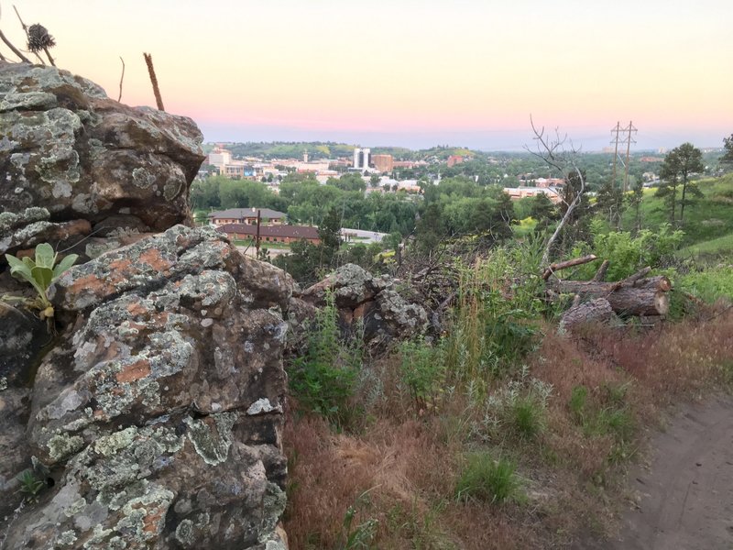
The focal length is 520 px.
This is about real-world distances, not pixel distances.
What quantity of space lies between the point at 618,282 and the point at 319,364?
642 centimetres

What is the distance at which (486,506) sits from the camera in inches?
169

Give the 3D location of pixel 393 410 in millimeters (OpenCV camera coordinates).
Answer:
(270, 1348, 5215)

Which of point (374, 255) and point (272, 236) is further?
point (272, 236)

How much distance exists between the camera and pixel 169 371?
8.93 ft

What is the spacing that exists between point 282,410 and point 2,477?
1.55 meters

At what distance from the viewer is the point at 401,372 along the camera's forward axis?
561cm

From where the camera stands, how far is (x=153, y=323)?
2875mm

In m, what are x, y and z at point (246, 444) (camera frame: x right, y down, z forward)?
(-0.73, 1.04, 3.21)

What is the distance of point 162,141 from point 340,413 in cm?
282

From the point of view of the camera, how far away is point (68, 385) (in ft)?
8.73

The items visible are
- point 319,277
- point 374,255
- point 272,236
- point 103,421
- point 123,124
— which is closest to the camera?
point 103,421

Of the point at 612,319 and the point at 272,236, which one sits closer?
the point at 612,319

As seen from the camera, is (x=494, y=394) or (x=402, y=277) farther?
(x=402, y=277)

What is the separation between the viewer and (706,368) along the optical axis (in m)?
7.71

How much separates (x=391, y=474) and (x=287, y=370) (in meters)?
1.36

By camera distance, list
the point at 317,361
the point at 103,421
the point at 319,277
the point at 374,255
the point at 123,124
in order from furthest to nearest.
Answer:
the point at 374,255
the point at 319,277
the point at 317,361
the point at 123,124
the point at 103,421

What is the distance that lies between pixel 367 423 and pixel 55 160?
3343 mm

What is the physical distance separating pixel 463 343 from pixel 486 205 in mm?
33290

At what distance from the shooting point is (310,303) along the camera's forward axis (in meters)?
6.27

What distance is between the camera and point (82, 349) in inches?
109

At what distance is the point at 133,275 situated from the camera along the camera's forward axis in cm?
308

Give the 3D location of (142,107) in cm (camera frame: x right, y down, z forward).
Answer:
(-203, -151, 473)
